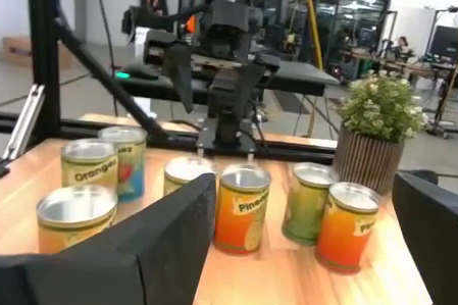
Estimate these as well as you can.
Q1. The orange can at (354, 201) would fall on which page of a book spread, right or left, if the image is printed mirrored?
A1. left

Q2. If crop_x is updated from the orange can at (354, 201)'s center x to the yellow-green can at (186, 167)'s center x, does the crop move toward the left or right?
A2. left

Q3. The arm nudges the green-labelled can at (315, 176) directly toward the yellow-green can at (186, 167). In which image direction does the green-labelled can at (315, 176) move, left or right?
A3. left

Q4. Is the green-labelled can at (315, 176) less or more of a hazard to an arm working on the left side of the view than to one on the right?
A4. less

